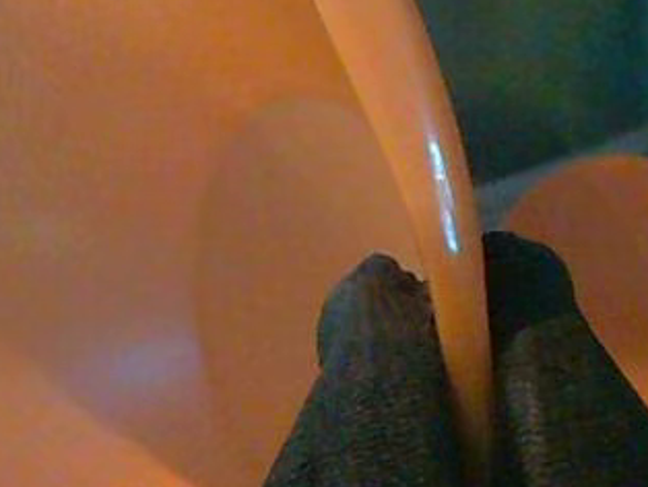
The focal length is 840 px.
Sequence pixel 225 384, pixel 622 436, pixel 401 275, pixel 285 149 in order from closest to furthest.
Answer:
pixel 622 436, pixel 401 275, pixel 285 149, pixel 225 384

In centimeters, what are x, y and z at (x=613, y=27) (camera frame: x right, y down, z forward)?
(14.6, -10.8, 40.8)

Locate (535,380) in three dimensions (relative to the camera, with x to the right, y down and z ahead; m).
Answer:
(0.017, 0.011, 0.067)

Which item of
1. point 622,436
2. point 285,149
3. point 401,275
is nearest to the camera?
point 622,436

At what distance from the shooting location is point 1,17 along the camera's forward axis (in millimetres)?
192

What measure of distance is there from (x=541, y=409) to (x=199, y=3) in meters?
0.129

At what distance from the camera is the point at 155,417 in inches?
8.72

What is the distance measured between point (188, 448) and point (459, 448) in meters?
0.161

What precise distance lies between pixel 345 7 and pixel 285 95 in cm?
9.8

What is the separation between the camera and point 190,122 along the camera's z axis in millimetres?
195

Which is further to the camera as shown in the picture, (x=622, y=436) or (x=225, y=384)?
(x=225, y=384)

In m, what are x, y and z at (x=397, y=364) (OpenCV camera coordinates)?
(0.006, 0.010, 0.070)

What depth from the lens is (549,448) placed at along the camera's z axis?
6.2cm

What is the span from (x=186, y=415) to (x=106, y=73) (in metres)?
0.089

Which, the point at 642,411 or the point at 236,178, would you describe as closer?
the point at 642,411

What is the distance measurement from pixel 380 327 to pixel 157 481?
0.162 meters

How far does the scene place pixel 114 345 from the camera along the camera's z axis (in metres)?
0.224

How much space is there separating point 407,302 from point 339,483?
0.85 inches

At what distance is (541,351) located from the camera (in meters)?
0.069

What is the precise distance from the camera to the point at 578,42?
15.80 inches

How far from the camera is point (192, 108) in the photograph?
19.2cm

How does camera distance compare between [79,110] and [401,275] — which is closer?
[401,275]

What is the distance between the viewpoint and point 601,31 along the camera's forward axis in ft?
1.331
